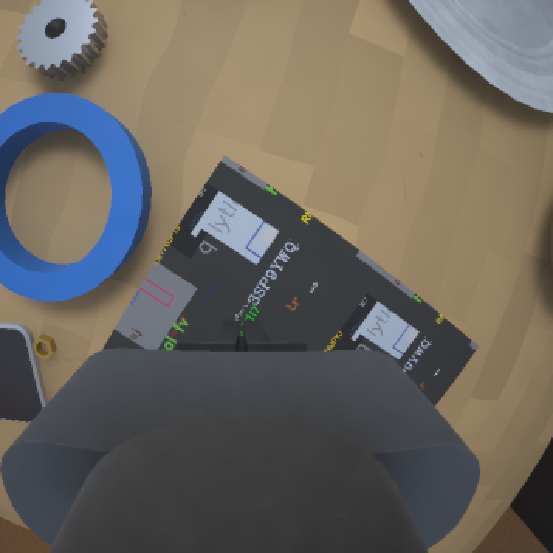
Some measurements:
Calculate the end-effector-frame translation, excluding approach, that aligns the gripper with the nut. Round it.
=> 12cm left, 3cm down
sideways move needed to align with point [175, 281]? Round it.
=> 3cm left
What lateral and vertical jog brings the TCP onto the line toward the gear? Round it.
=> 9cm left, 14cm up
